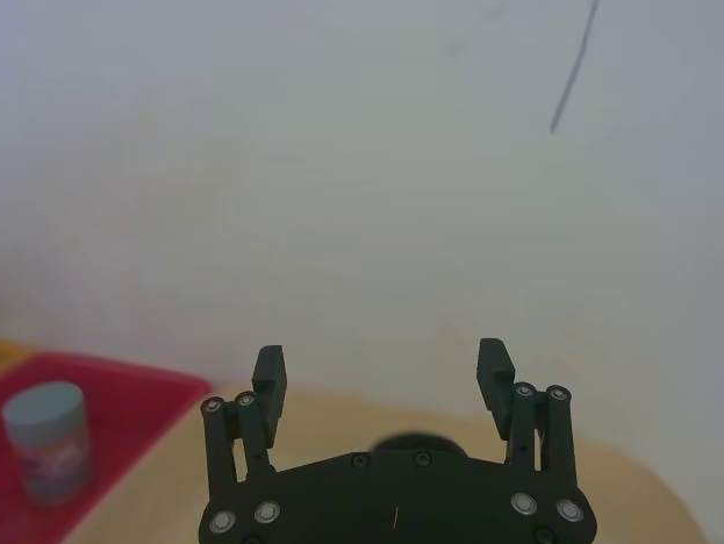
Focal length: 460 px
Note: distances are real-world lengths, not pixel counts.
Prompt: what is distance between point x=705, y=338 and point x=67, y=205
Use a full sentence.
Response: As the crow flies, point x=705, y=338 to point x=67, y=205 is 49.8 cm.

Prompt: what is distance between point x=350, y=119 and point x=600, y=107
Use a full sentence.
Response: As the crow flies, point x=350, y=119 to point x=600, y=107 is 15.5 cm.

Prompt: what is distance between point x=253, y=460 and point x=233, y=364
Use a full sentence.
Response: As the crow flies, point x=253, y=460 to point x=233, y=364 is 28.6 cm.

Prompt: Estimate the distance between the camera and point x=705, y=338. Use a full sentence.
Response: The image puts point x=705, y=338 at a depth of 30.8 cm.

Prompt: What's the z-distance of point x=350, y=119 from the camera? Use a full sentence.
Response: Point x=350, y=119 is at a depth of 31.0 cm.

Prompt: please estimate depth for point x=600, y=107
Use a full sentence.
Response: The distance between the lens and point x=600, y=107 is 26.9 cm.

Prompt: Is point x=67, y=205 nearer the camera than point x=253, y=460, or is it the reverse? Use a full sentence.
Response: Of point x=67, y=205 and point x=253, y=460, the shallower in depth is point x=253, y=460.

Prompt: 20 cm — is point x=233, y=364 closer than that to the camera?
Response: No

